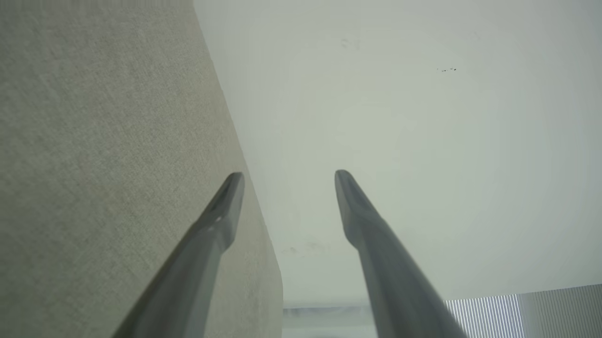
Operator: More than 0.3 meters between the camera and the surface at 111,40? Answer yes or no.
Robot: No
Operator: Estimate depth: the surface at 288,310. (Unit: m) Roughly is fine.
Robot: 1.18
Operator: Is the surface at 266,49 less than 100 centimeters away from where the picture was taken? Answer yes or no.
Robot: Yes
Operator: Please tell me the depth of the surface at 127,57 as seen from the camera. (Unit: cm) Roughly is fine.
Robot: 19
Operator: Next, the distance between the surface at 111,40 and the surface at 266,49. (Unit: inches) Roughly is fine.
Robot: 17
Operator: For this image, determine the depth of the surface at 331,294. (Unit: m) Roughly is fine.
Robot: 1.11
